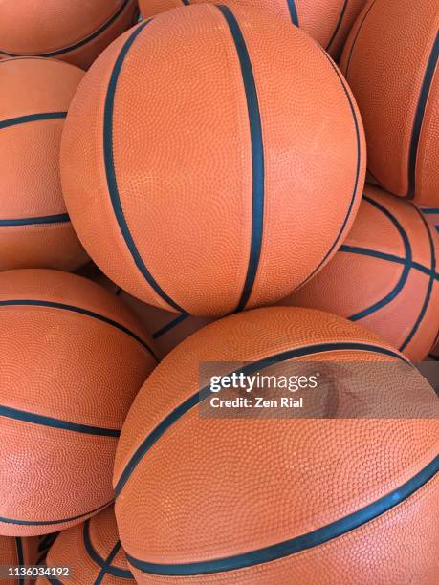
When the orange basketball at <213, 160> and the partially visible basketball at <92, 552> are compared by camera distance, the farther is the partially visible basketball.
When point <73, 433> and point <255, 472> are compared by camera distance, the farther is point <73, 433>.
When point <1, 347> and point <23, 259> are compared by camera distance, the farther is point <23, 259>.
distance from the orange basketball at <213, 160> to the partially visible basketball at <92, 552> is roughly 15.8 inches
